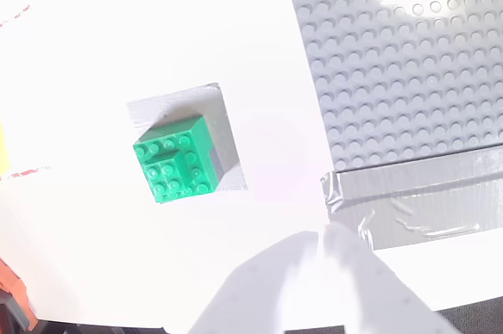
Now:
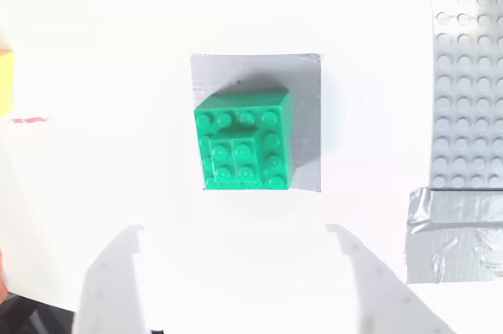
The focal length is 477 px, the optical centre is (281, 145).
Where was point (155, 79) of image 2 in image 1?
[107, 125]
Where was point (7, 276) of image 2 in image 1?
[33, 305]
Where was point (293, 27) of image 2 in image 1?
[194, 66]
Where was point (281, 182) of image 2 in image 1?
[206, 188]
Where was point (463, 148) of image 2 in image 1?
[354, 133]
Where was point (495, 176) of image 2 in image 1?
[392, 150]
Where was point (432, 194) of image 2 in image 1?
[338, 176]
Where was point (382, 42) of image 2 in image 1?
[263, 62]
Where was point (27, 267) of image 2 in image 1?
[47, 293]
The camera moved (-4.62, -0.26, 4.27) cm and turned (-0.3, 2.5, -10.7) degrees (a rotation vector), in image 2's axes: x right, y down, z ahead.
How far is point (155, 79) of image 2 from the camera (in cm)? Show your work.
In image 1: (107, 125)
Lens distortion: too large to triangulate
Estimated depth ≈ 18.5 cm
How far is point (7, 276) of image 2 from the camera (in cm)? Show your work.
In image 1: (33, 305)
Lens distortion: too large to triangulate
Estimated depth ≈ 25.5 cm
